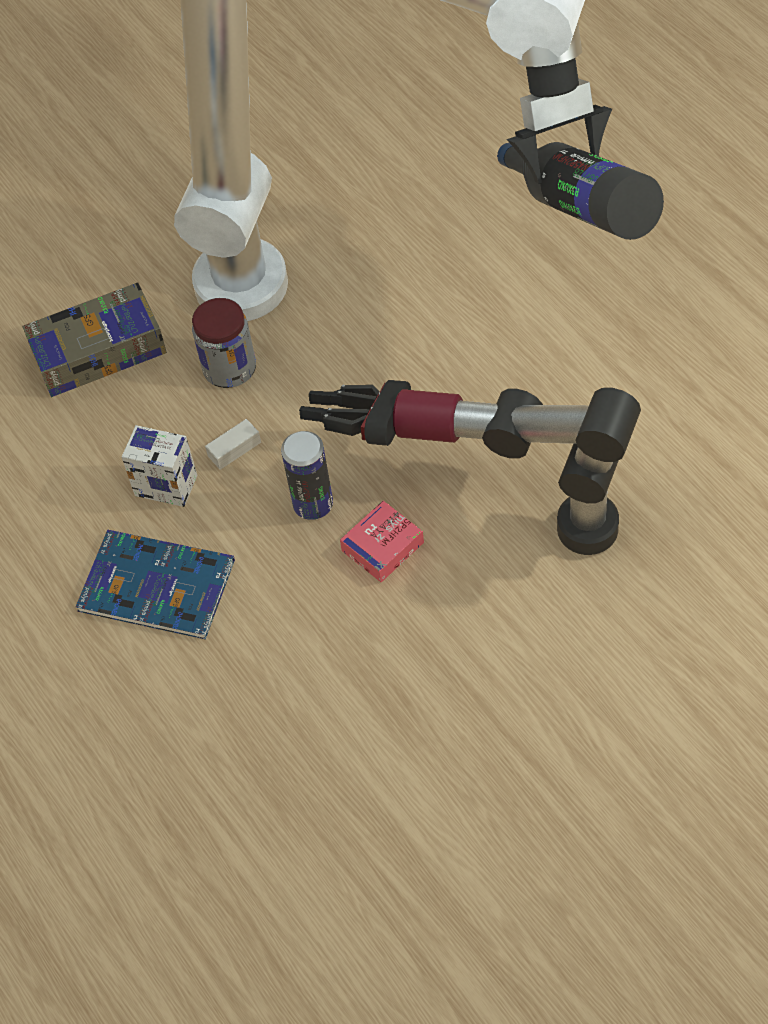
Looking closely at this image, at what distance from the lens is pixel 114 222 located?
2.712 metres

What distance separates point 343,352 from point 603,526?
18.19 inches

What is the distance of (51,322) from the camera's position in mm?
2548

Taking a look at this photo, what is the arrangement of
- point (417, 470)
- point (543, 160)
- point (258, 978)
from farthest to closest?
point (417, 470) > point (543, 160) > point (258, 978)

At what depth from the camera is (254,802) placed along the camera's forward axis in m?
2.208

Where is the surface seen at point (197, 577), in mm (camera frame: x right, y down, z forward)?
(-237, 83, 2366)

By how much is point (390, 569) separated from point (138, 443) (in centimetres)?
36.1

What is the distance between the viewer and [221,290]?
101.74 inches

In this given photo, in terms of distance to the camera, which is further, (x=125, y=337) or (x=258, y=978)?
(x=125, y=337)

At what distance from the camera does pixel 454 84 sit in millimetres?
2810

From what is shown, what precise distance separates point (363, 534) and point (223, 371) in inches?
12.54

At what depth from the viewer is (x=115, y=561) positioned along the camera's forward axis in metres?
2.388

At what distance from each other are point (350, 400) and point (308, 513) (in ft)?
0.511

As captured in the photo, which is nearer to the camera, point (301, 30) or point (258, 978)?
point (258, 978)

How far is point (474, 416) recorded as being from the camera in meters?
2.291

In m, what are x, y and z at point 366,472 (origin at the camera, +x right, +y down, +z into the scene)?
(-0.023, -0.052, 2.447)

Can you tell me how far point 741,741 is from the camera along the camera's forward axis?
220.4 cm
